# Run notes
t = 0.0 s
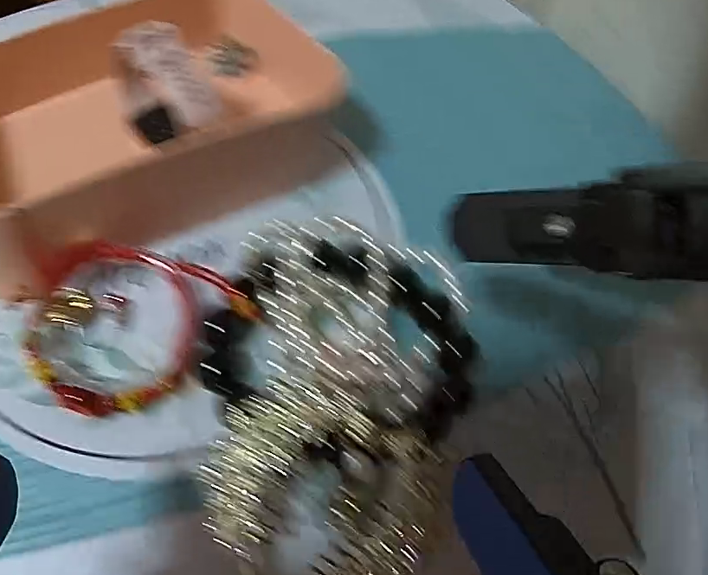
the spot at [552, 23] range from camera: 37.4 cm.
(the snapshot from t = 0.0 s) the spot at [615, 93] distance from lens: 33.5 cm.
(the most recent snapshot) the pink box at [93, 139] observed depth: 22.6 cm.
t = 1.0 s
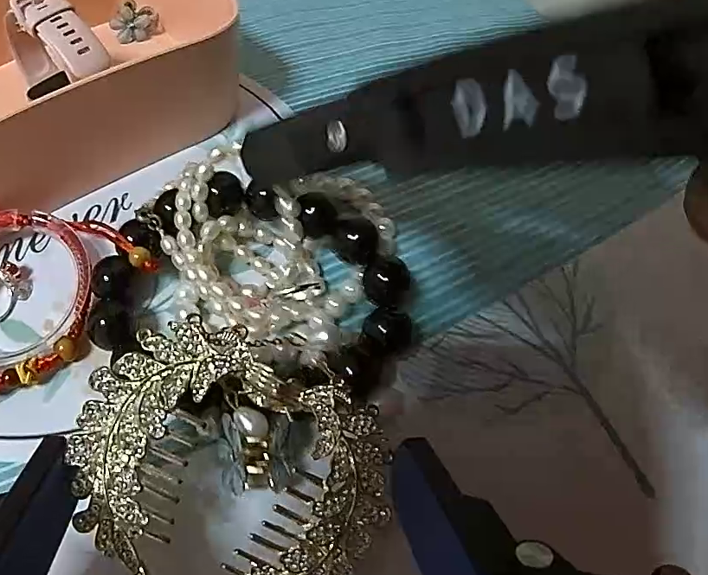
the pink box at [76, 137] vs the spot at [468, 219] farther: The spot at [468, 219].
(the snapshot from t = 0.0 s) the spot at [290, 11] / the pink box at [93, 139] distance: 16.9 cm.
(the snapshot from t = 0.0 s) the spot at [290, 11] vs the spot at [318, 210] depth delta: 9.8 cm.
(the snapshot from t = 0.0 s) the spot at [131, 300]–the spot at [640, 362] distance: 21.2 cm.
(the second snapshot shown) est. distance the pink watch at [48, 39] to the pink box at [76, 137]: 4.1 cm.
